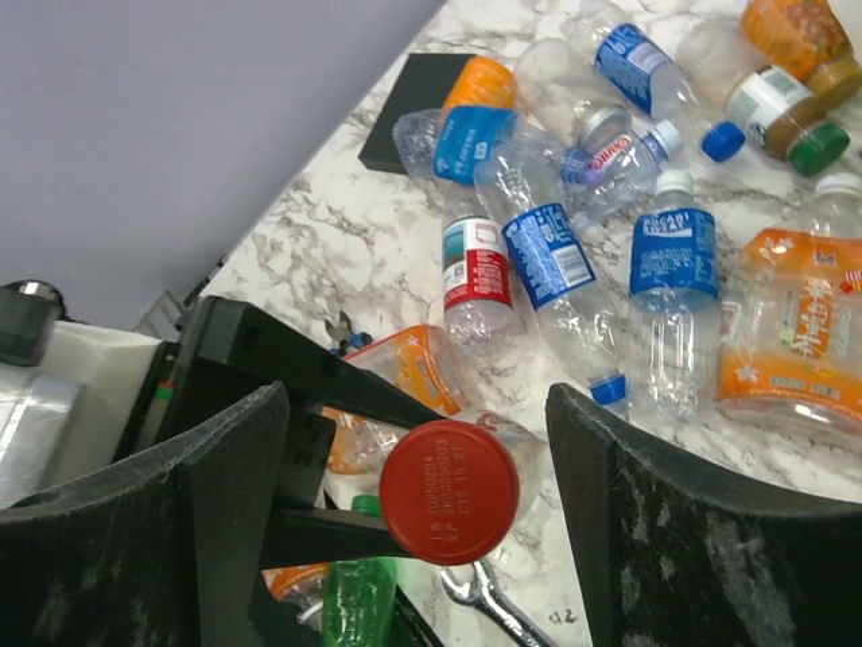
Using camera axes x forward, y left, z up, what displacement in millimetres would take the gripper's fingertips to the label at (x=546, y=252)?
Answer:
(281, -96, 80)
Could you estimate the x, y, z coordinates of the bottle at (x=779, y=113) relative to the camera? I'd like them in millimetres, and the axes are x forward, y left, z up.
Answer:
(422, -278, 173)
